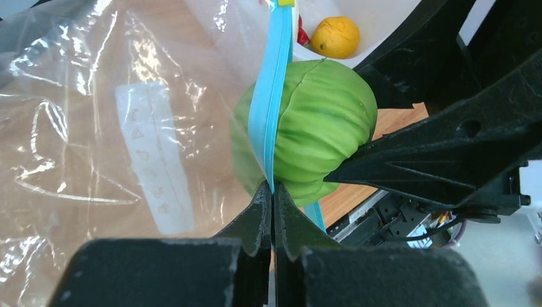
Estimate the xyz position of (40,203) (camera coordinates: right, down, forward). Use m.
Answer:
(-0.231, 0.046, 0.267)

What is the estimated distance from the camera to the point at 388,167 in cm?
14.5

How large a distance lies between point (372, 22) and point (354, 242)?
32.7 cm

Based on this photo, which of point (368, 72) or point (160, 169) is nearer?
point (368, 72)

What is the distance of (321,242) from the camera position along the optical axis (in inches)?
2.96

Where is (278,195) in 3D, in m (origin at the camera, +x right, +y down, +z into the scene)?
(0.001, 0.017, 0.120)

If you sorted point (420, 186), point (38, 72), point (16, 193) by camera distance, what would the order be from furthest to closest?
point (38, 72) > point (16, 193) > point (420, 186)

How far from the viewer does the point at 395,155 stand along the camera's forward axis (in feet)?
0.443

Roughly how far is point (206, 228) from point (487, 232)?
537mm

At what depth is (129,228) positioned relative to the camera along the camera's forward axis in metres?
0.294

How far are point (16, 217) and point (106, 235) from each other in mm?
77

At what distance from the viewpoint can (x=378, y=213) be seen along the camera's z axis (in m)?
0.430

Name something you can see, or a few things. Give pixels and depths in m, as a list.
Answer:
- bag [96, 128]: 0.298 m
- zipper [271, 96]: 0.132 m

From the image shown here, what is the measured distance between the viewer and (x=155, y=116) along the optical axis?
0.324 m

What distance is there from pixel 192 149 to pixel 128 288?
31.6 cm

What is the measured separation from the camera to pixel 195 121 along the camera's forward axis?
13.47 inches

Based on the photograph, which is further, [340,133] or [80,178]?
[80,178]

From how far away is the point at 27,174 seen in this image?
267 millimetres
